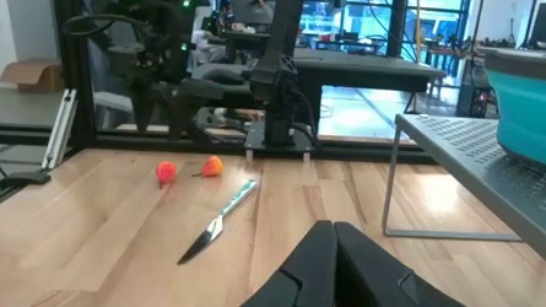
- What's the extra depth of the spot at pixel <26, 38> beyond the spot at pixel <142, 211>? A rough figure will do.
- 381 cm
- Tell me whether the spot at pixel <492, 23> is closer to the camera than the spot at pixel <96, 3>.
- No
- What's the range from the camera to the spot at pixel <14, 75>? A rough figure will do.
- 415 cm
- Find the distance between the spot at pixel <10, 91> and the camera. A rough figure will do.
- 422 cm
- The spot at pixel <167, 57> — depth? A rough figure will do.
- 56 cm
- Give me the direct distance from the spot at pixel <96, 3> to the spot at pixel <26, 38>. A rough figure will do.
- 459 cm
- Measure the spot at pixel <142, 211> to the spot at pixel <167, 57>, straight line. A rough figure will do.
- 21 cm
